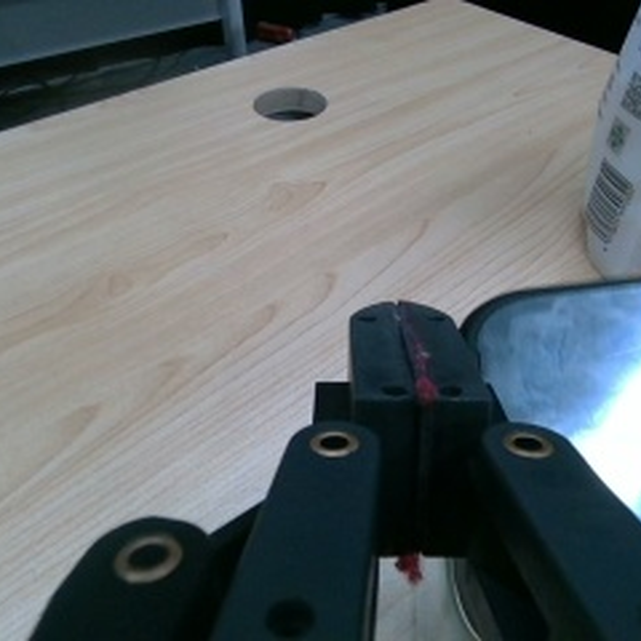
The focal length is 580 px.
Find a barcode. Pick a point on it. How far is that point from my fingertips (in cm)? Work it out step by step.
Where the fingertips would meet: pixel (389, 359), depth ~ 11.4 cm
Barcode: pixel (612, 193), depth ~ 25.6 cm
Ahead = object depth - fingertip depth = 25.6 - 11.4 = 14.2 cm
Right of the fingertips ~ 11.2 cm
Down from the fingertips ~ -6.4 cm
Total distance = sqrt(ahead**2 + right**2 + down**2) = sqrt(14.2**2 + 11.2**2 + (-6.4)**2) = 19.2 cm
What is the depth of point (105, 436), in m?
0.210
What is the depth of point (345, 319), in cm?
25.3
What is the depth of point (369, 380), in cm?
8.2
